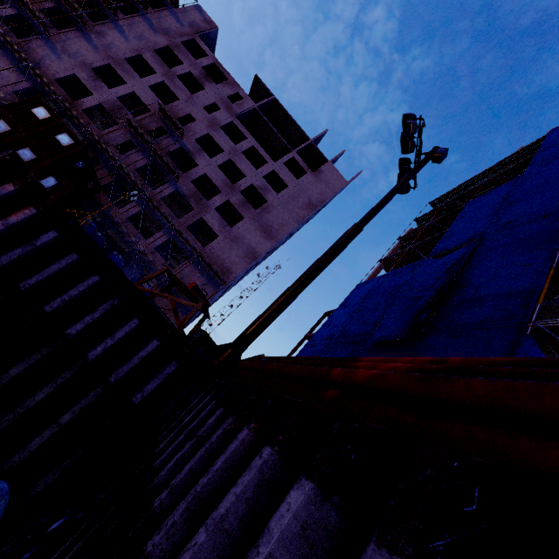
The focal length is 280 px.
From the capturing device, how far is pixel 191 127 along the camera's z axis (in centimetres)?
3331

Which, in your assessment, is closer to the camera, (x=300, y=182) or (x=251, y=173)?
(x=251, y=173)

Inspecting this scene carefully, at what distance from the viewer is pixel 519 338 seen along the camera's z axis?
8820 mm

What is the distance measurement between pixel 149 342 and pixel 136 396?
0.85 metres

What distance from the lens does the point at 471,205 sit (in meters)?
22.0

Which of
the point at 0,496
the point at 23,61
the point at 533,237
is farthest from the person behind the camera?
the point at 23,61

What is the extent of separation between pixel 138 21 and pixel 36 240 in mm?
44969

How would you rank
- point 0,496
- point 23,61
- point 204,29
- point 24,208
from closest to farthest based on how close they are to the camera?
point 0,496, point 24,208, point 23,61, point 204,29

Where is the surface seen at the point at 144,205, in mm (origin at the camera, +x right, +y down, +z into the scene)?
(-14002, -7658, 29000)

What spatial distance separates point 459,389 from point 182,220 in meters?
31.7

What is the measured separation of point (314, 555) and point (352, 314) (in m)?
21.0

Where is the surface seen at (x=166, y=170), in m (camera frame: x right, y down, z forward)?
(-12.48, -11.99, 30.83)

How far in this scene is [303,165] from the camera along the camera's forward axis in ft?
125

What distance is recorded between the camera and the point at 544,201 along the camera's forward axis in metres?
14.5

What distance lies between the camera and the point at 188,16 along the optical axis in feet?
123

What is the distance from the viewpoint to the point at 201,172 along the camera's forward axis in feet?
106

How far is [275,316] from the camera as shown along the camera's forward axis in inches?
259

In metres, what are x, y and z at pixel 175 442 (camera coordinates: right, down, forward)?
(-1.21, 1.89, 3.25)

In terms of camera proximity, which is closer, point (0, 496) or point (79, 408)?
point (0, 496)

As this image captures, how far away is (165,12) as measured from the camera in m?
36.1

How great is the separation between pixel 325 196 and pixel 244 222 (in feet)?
41.5

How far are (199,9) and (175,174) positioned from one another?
27.1 m

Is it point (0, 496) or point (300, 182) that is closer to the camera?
point (0, 496)
